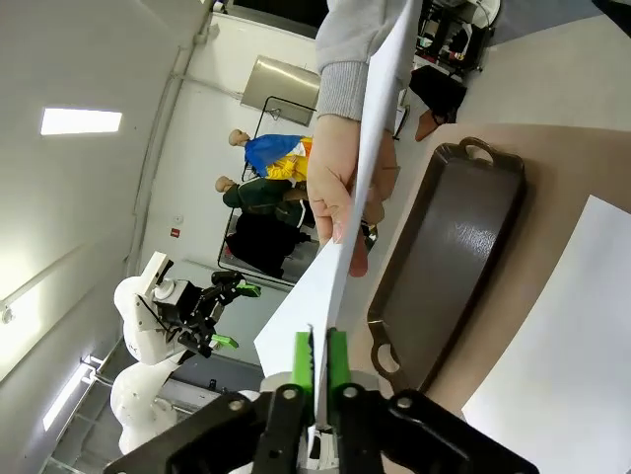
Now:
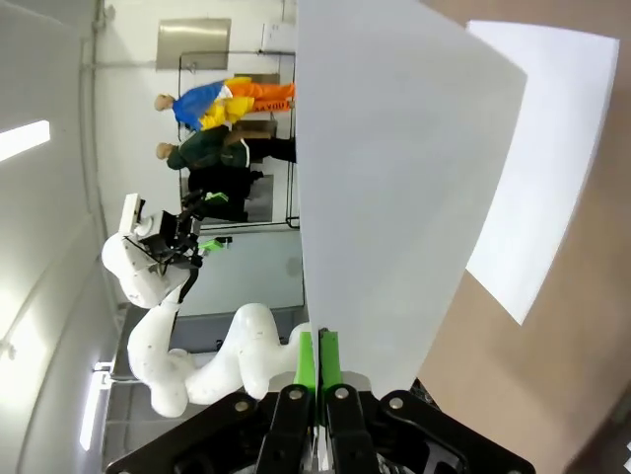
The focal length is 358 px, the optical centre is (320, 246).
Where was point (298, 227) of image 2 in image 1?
hidden
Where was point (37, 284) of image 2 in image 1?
[57, 262]
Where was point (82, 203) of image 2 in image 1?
[128, 203]
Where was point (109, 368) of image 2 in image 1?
[98, 366]
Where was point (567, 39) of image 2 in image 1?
out of view
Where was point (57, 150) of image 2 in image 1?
[121, 145]
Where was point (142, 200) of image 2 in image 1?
[170, 262]
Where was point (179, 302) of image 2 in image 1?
[179, 363]
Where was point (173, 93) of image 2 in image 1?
[250, 131]
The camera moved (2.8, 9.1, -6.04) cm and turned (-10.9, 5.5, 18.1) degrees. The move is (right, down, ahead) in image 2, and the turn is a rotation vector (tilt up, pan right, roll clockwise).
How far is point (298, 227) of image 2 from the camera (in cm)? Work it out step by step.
In image 1: hidden, so can't triangulate
Depth ≈ 472.6 cm
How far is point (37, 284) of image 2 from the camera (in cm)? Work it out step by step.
In image 1: (57, 262)
Lens distortion: too large to triangulate
Depth ≈ 219.4 cm
